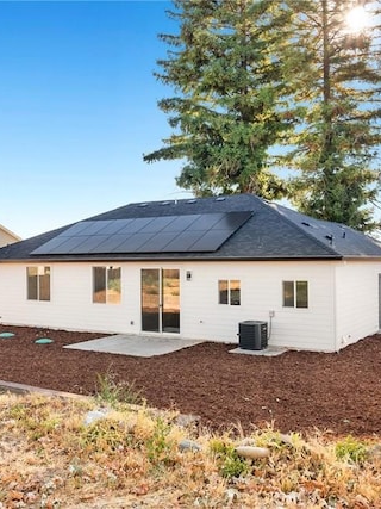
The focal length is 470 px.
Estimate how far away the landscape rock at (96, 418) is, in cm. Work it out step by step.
Endpoints: (83, 421), (106, 412)
Physical span ≈ 27.8 cm
Span in the image = √((106 − 83)² + (421 − 412)²) = 25 px
Distance = focal length × physical span ÷ span in the image = 470 × 27.8 ÷ 25 = 522.6 cm
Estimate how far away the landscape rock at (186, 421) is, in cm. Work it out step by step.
Endpoints: (174, 420), (198, 421)
Physical span ≈ 30.2 cm
Span in the image = √((198 − 174)² + (421 − 420)²) = 24 px
Distance = focal length × physical span ÷ span in the image = 470 × 30.2 ÷ 24 = 591.4 cm
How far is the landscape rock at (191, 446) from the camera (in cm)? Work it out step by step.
Endpoints: (178, 445), (200, 446)
Physical span ≈ 22.2 cm
Span in the image = √((200 − 178)² + (446 − 445)²) = 22 px
Distance = focal length × physical span ÷ span in the image = 470 × 22.2 ÷ 22 = 474.3 cm
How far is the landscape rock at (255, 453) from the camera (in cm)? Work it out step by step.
Endpoints: (235, 450), (270, 454)
Physical span ≈ 32.9 cm
Span in the image = √((270 − 235)² + (454 − 450)²) = 35 px
Distance = focal length × physical span ÷ span in the image = 470 × 32.9 ÷ 35 = 441.8 cm
